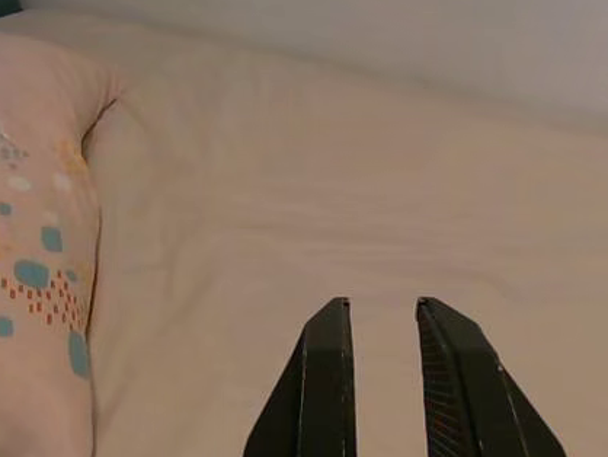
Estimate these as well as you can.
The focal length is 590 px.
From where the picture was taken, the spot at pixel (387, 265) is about fifty-nine centimetres away.
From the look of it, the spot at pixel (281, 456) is seven centimetres from the camera.
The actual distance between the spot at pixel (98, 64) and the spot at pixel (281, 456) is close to eighty-two centimetres.
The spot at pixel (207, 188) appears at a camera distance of sixty-eight centimetres.
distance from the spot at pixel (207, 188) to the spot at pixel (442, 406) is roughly sixty-one centimetres
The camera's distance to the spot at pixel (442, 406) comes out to nine centimetres.
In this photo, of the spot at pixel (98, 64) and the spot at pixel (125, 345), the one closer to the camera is the spot at pixel (125, 345).
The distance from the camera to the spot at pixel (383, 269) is fifty-eight centimetres.
